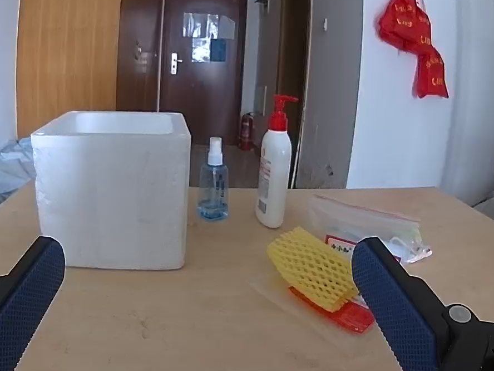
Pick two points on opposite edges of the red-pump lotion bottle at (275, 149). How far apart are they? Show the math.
Real size ≈ 20.1 cm
Endpoints: (267, 227), (282, 95)
Size in the image = √((282 - 267)² + (227 - 95)²) = 133 px
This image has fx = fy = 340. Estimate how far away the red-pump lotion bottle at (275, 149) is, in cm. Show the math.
Depth = focal length × real size / size in the image = 340 × 20.1 / 133 = 51.4 cm
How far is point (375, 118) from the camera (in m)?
1.715
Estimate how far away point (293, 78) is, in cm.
307.1
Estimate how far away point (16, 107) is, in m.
1.694
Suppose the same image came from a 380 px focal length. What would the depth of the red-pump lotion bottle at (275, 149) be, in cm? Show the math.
Depth = focal length × real size / size in the image = 380 × 20.1 / 133 = 57.4 cm
